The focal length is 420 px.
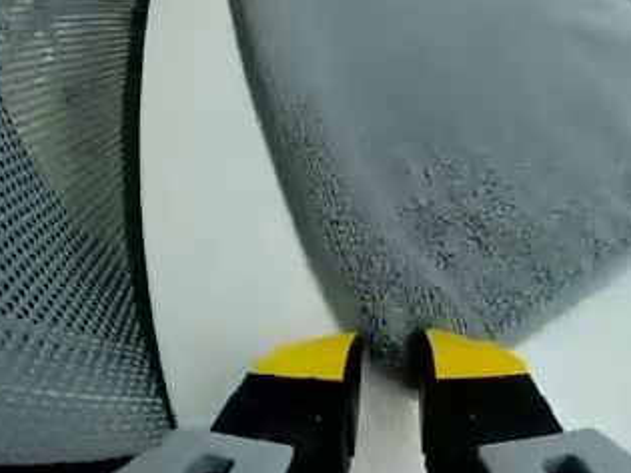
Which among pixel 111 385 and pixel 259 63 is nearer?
pixel 111 385

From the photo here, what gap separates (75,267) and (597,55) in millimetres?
289

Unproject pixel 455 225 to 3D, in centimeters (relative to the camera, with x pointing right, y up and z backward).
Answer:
(5.1, 0.3, -15.0)

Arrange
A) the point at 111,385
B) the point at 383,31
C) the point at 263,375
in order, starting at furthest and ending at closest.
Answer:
the point at 383,31, the point at 111,385, the point at 263,375

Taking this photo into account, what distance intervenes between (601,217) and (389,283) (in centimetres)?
10.2

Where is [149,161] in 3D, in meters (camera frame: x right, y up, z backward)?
(-0.064, 0.026, -0.152)

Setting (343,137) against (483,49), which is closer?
(343,137)

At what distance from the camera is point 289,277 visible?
0.457 ft

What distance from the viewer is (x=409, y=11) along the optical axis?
0.644 feet

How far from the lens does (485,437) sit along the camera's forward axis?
0.217ft

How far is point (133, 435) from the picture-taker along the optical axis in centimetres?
10.9

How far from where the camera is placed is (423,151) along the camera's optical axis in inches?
6.36

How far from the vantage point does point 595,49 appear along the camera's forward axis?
0.20m

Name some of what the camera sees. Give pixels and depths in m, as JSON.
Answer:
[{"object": "towel", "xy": [475, 79], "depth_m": 0.180}]

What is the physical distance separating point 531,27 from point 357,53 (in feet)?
0.38

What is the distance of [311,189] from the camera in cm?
15.2

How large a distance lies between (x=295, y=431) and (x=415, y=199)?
105 millimetres

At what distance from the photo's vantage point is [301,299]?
137mm
